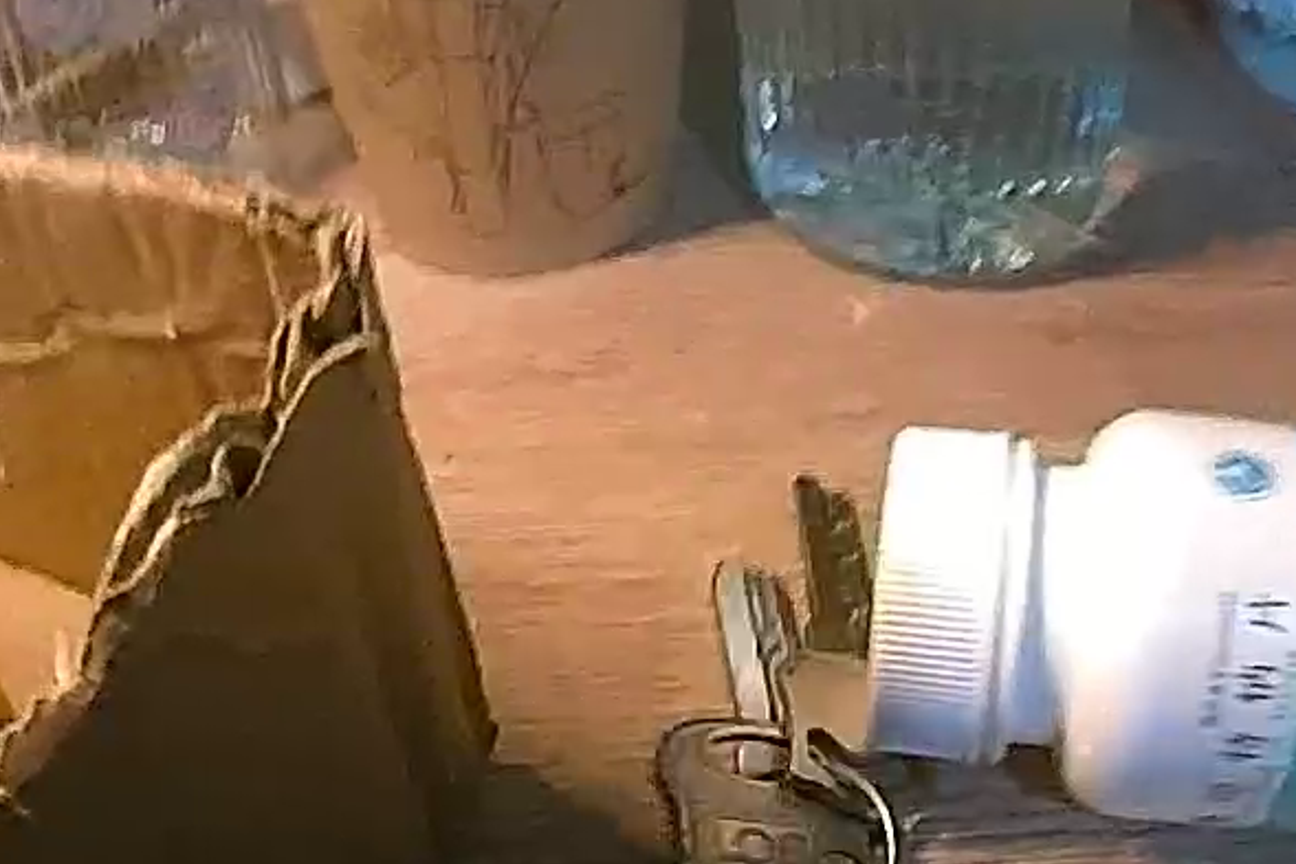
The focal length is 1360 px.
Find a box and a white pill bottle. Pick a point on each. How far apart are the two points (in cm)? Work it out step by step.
Box: at (117, 388), depth ≈ 13.0 cm
White pill bottle: at (1255, 627), depth ≈ 11.5 cm
Offset in the image plane ≈ 11.4 cm
Depth offset = 13.0 - 11.5 = 1.5 cm
Straight-line distance = √(offset in the image plane² + depth offset²) = √(11.4² + 1.5²) = 11.5 cm
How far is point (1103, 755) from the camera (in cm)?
12.1
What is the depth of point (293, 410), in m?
0.090
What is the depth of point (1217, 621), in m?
0.116
